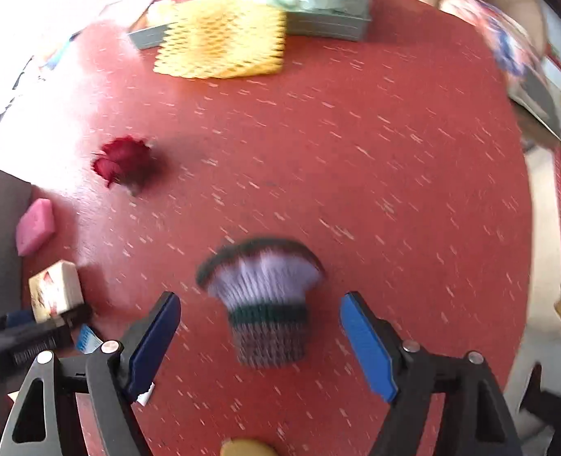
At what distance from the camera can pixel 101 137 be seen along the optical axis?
0.184 metres

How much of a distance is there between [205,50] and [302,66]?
0.091 metres

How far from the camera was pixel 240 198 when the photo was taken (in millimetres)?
167

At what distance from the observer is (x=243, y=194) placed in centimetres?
16.7

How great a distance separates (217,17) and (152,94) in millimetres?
101

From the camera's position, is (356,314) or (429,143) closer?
(356,314)

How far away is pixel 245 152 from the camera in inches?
6.84

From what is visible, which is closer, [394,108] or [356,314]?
[356,314]

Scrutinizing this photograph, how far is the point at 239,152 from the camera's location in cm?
17.4

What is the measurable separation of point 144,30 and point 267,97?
0.181m

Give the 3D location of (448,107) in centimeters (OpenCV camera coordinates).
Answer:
(16.5, -11.5, 18.1)

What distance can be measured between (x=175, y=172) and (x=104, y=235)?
7.8 centimetres

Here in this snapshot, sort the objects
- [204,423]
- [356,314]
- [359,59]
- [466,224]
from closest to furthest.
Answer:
[356,314] < [204,423] < [466,224] < [359,59]

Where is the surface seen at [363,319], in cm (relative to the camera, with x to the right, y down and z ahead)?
(3.2, 3.5, 8.9)

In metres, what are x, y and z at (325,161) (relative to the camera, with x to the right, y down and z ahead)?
(0.032, -0.047, 0.171)

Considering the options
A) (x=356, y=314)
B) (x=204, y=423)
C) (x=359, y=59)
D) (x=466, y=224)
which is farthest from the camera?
(x=359, y=59)

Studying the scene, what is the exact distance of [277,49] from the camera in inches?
7.07

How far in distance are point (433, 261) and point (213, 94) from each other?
0.217 meters

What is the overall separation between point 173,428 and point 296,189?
20.2cm

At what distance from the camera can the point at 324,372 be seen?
0.465 feet

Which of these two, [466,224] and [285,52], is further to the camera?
[285,52]

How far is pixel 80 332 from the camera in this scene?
0.482 feet

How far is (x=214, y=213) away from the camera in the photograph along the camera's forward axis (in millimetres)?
165
